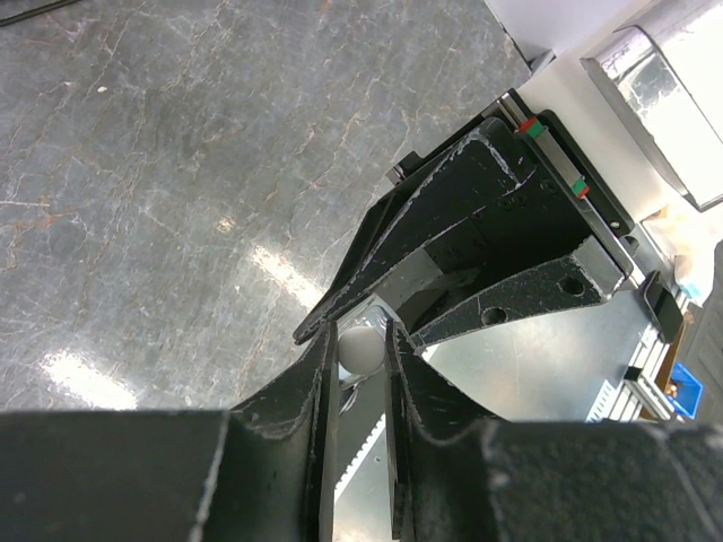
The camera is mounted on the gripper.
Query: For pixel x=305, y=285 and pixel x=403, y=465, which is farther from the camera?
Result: Pixel x=305, y=285.
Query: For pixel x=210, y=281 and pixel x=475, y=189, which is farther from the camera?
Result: Pixel x=210, y=281.
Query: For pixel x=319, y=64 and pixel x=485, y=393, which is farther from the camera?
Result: Pixel x=485, y=393.
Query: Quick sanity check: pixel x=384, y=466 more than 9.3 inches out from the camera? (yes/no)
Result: Yes.
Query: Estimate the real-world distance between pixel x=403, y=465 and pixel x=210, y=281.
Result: 17.4 inches.
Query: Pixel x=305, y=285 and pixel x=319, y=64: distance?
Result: 10.5 inches.
